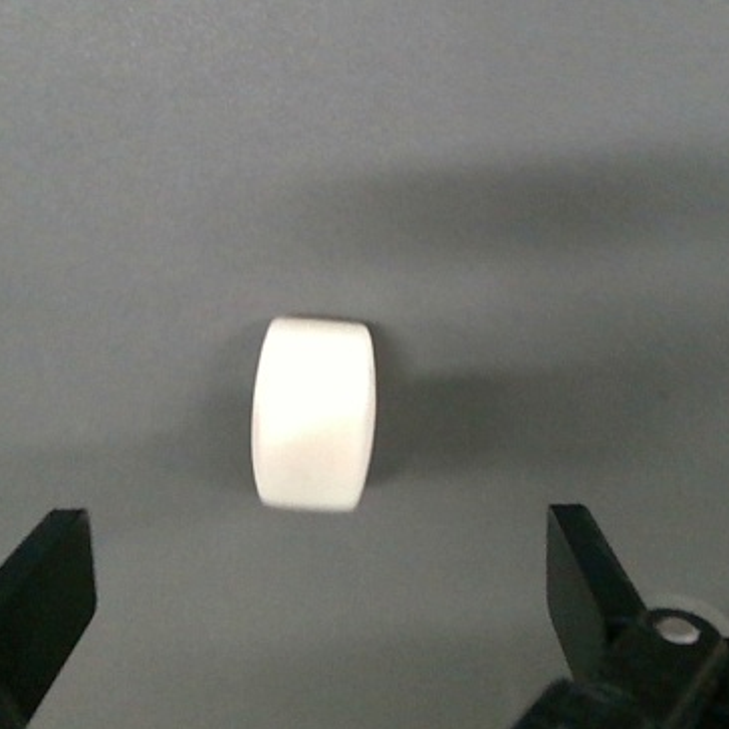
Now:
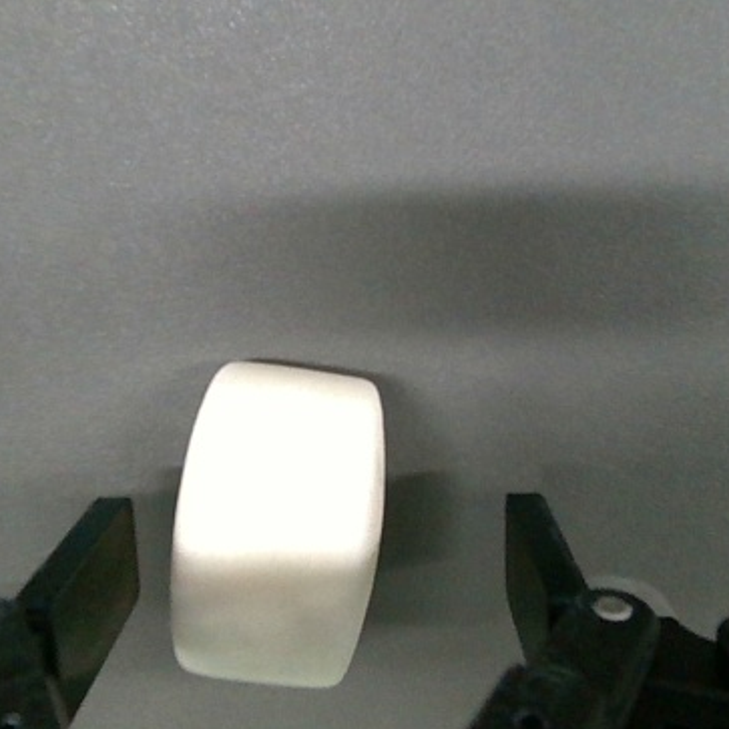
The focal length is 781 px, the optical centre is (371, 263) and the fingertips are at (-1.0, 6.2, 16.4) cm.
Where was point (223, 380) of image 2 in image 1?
[275, 331]
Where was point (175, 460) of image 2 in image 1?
[247, 390]
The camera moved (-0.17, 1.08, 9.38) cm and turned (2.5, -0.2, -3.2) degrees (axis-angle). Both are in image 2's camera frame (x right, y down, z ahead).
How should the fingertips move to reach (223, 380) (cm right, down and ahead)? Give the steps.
In image 1: (275, 331)
Lens distortion: small
With the camera's turn undone = (275, 331) rotated by (-2.5, 0.2, 3.2) degrees = (273, 360)
Parallax in x = 273 - 223 = 50 px
Pixels from centre = 273 - 371 = -98 px
Depth = (focal length × move right - pixels from centre × move ahead) / parallax = (781 × (-0.17) - (-98) × 9.38) / 50 = (-132.77 - (-919.24)) / 50 = 786.47 / 50 = 15.7 cm
Right of the camera = (x - centre x) × depth / focal length = (223 - 371) × 15.7 / 781 = -3.0 cm
Down from the camera = (y - centre y) × depth / focal length = (380 - 263) × 15.7 / 781 = 2.4 cm
From the fingertips = (right, down, depth) - fingertips = (-3.0, 2.4, 15.7) - (-1.0, 6.2, 16.4) = (-2.0, -3.8, -0.7) cm
Would closing now pinch that exact spot? no
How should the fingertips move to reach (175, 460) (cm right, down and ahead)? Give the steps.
In image 1: (247, 390)
Lens distortion: small
With the camera's turn undone = (247, 390) rotated by (-2.5, 0.2, 3.2) degrees = (241, 418)
Parallax in x = 241 - 175 = 66 px
Pixels from centre = 241 - 371 = -130 px
Depth = (focal length × move right - pixels from centre × move ahead) / parallax = (781 × (-0.17) - (-130) × 9.38) / 66 = (-132.77 - (-1219.4)) / 66 = 1086.63 / 66 = 16.5 cm
Right of the camera = (x - centre x) × depth / focal length = (175 - 371) × 16.5 / 781 = -4.1 cm
Down from the camera = (y - centre y) × depth / focal length = (460 - 263) × 16.5 / 781 = 4.2 cm
From the fingertips = (right, down, depth) - fingertips = (-4.1, 4.2, 16.5) - (-1.0, 6.2, 16.4) = (-3.1, -2.0, 0.1) cm
Would closing now pinch that exact spot? no
